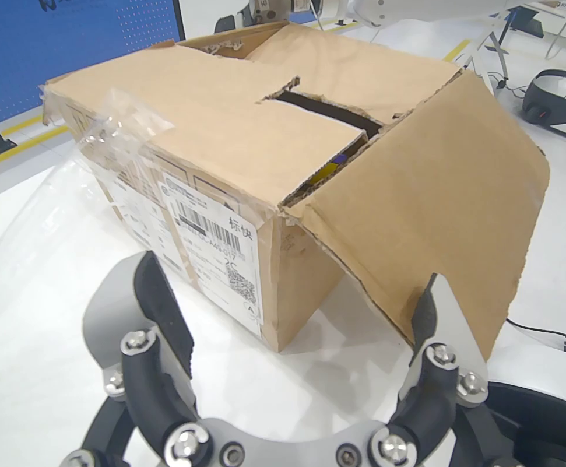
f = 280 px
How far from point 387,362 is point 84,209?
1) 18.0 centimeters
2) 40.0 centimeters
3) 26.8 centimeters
2
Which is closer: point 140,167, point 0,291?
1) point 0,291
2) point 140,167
2
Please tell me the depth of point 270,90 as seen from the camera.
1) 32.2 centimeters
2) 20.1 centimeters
2
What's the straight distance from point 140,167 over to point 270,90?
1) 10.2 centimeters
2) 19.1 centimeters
1
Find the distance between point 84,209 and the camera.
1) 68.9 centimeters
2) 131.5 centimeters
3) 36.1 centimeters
3
